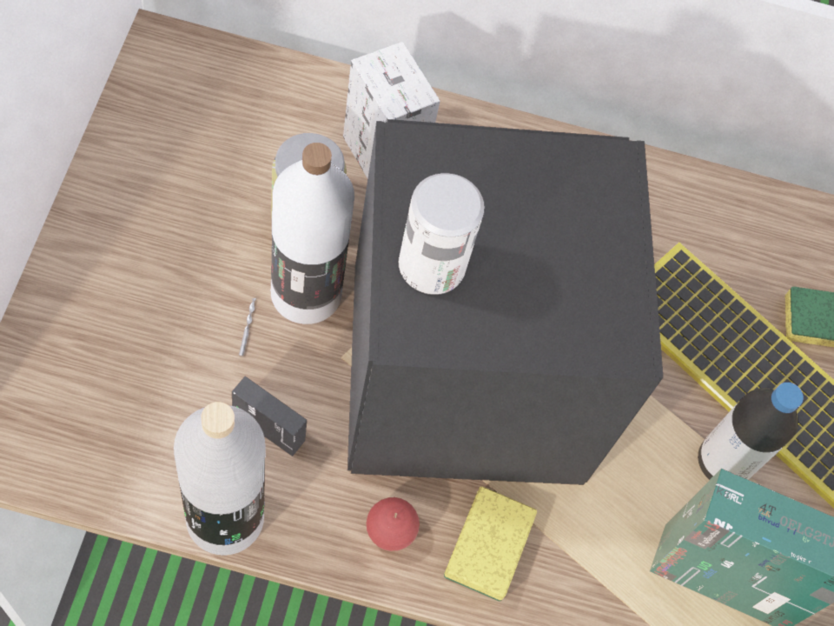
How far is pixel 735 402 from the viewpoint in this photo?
61.59 inches

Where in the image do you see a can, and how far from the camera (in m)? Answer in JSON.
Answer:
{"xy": [440, 233], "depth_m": 1.130}

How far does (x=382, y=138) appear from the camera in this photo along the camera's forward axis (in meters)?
1.31

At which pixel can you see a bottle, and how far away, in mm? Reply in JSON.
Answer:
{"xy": [751, 431], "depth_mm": 1396}

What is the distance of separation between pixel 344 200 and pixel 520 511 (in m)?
0.41

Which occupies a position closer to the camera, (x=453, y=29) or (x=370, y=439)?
(x=370, y=439)

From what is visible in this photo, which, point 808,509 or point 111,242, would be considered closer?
point 808,509

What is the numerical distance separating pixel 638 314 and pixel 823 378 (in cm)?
45.1

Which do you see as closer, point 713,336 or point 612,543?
point 612,543

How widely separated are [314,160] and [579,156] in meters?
0.28

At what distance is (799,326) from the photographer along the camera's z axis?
1.61 m

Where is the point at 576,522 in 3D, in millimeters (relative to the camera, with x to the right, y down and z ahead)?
(186, 245, 1485)

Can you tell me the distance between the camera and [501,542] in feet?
4.71

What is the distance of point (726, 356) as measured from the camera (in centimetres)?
158.8

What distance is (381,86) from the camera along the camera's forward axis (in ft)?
5.00

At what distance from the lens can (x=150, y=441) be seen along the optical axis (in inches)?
58.00

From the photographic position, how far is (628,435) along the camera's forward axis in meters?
1.54

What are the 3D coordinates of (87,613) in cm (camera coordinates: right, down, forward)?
(-57.7, 52.5, 222.5)

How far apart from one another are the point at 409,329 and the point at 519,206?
18.2 centimetres
